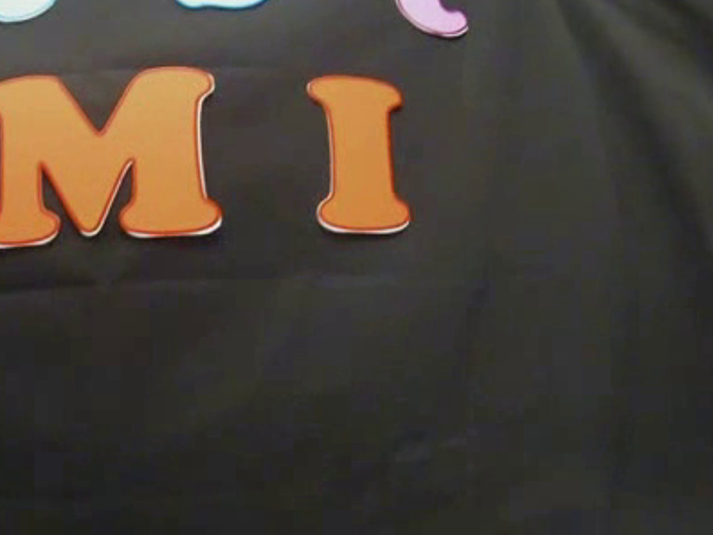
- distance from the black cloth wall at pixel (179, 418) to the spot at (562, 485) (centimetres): 79.1
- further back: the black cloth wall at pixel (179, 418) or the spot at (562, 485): spot at (562, 485)
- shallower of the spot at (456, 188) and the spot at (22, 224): spot at (22, 224)
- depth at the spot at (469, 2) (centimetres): 120.6
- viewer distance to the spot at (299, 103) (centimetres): 102.7
